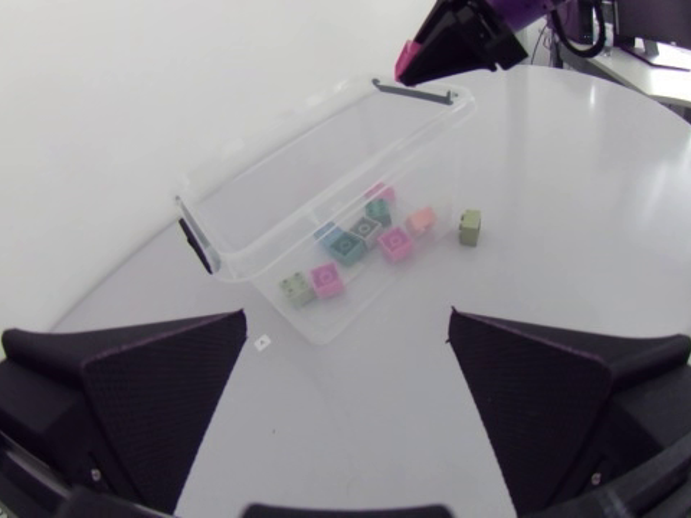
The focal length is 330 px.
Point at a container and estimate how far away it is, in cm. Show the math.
Location: (377, 131)
Opposite edges: (283, 119), (413, 265)
Span in pixels = √((413 - 283)² + (265 - 119)²) = 195 px
Real span ≈ 22.9 cm
Distance = focal length · real span / span in pixels = 330 · 22.9 / 195 = 38.8 cm
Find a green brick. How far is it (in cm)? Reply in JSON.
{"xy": [297, 288], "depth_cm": 26.2}
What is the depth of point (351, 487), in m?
0.222
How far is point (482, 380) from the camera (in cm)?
8.1
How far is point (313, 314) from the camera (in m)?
0.302
